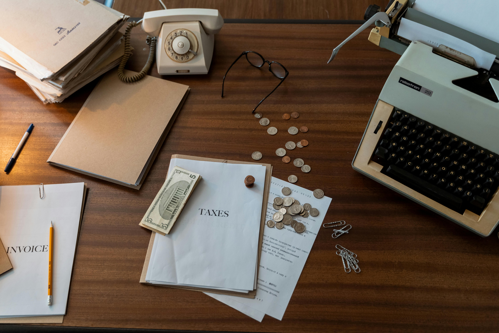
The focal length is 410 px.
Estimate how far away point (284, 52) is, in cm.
95.0
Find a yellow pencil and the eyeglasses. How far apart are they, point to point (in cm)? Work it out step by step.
Yellow pencil: pixel (50, 261), depth ≈ 73.4 cm
Eyeglasses: pixel (258, 64), depth ≈ 93.9 cm
Offset across the image ≈ 55.9 cm
Depth offset = 93.9 - 73.4 = 20.5 cm
Distance = sqrt(offset across the image^2 + depth offset^2) = sqrt(55.9^2 + 20.5^2) = 59.5 cm
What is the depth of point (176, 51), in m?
0.892
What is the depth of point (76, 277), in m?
0.728
